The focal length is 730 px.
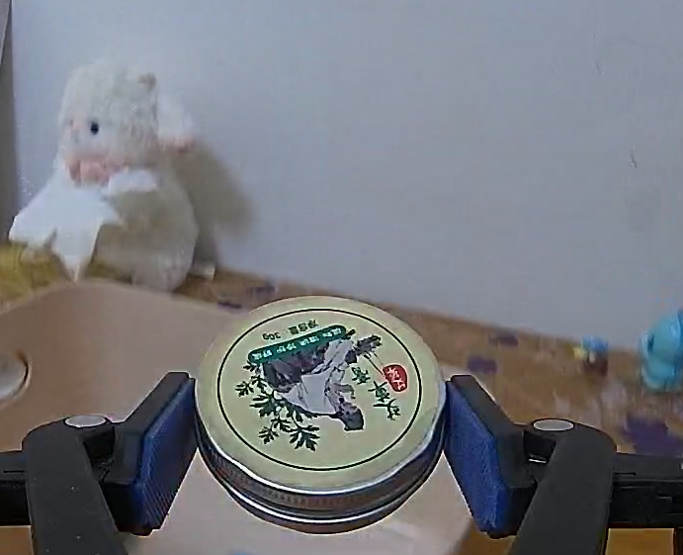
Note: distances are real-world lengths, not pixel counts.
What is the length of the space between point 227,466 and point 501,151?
589 mm

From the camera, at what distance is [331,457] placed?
0.121 metres

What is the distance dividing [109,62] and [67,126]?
0.075m

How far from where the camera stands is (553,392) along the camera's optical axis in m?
0.615

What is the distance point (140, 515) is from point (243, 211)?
0.694 m

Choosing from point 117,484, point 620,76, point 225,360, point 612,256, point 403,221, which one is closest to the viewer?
point 117,484

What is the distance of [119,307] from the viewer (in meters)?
0.478

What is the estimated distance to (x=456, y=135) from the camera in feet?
2.214

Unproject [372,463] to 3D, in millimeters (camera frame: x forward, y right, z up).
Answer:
(121, 5, -31)

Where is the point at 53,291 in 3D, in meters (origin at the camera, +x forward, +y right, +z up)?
(0.461, -0.189, -0.011)

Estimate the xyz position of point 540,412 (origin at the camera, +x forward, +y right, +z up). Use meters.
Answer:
(0.590, 0.164, -0.112)

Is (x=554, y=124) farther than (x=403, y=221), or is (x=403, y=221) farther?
(x=403, y=221)

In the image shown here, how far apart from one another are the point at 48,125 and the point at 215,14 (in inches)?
10.54

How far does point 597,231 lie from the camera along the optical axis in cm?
66.2

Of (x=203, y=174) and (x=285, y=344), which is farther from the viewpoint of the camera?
(x=203, y=174)

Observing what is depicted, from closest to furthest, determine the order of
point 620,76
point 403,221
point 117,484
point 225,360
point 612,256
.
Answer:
point 117,484 < point 225,360 < point 620,76 < point 612,256 < point 403,221

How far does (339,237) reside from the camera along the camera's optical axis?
2.466 feet

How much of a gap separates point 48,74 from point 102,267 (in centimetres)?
32.2

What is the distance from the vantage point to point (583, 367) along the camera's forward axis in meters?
0.654

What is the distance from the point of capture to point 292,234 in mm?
770

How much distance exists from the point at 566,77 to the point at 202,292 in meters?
0.419

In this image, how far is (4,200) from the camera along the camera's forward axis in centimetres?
87.9

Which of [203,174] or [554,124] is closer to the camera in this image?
[554,124]
